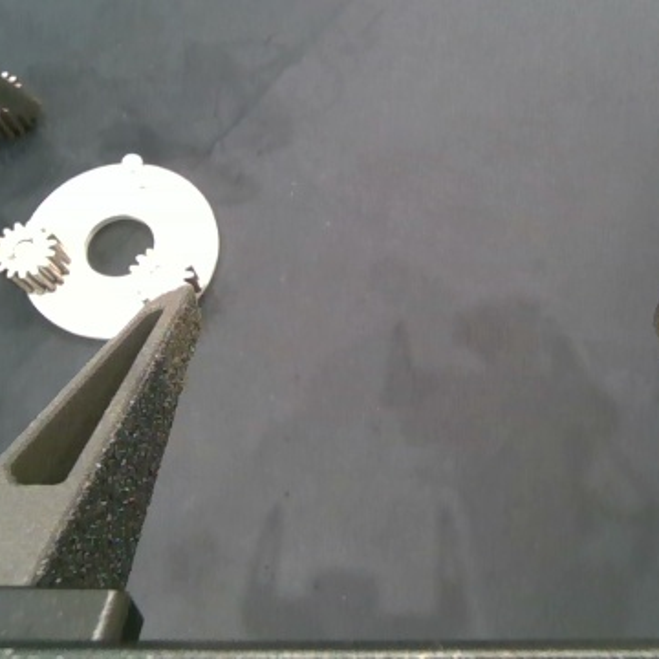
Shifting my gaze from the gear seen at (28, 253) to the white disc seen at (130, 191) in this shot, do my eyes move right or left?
right

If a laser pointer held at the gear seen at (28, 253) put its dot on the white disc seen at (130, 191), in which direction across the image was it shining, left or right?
right

